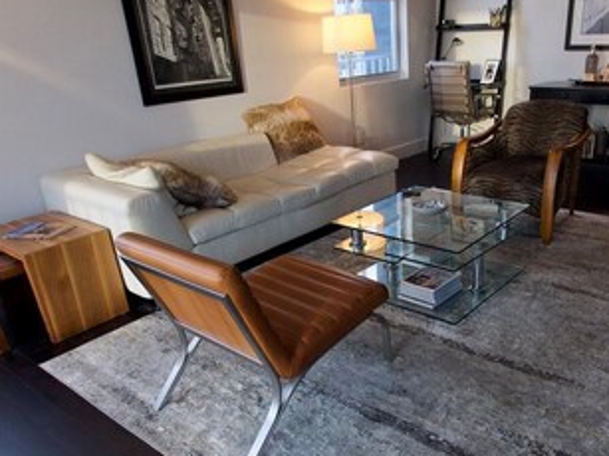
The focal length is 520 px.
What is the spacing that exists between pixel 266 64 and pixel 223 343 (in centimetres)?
300

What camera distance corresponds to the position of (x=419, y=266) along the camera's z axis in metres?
2.76

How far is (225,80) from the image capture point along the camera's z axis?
13.3 ft

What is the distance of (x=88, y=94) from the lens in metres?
3.42

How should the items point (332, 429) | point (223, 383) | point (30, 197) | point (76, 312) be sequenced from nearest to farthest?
point (332, 429), point (223, 383), point (76, 312), point (30, 197)

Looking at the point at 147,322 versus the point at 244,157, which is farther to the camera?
the point at 244,157

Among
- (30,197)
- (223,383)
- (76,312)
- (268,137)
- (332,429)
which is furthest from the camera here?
(268,137)

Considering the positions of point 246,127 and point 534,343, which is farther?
point 246,127

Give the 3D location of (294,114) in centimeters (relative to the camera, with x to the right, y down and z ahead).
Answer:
(-3, -86, 421)

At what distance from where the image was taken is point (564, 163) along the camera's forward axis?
3131 mm

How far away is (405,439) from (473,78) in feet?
15.5

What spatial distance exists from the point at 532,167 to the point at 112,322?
2.71m

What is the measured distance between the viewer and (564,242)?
310 centimetres

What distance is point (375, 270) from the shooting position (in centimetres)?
285

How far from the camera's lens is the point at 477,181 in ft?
10.9

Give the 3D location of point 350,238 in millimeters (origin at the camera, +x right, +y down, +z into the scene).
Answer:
(295, 79, 3074)

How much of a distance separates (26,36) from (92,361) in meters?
1.82

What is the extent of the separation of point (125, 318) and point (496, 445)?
6.66 feet

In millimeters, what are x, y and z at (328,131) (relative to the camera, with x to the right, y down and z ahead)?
(271, -863, 4957)

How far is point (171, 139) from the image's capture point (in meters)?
3.84

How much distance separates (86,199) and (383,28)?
12.3ft

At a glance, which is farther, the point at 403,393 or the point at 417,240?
the point at 417,240

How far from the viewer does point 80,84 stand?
3381 mm
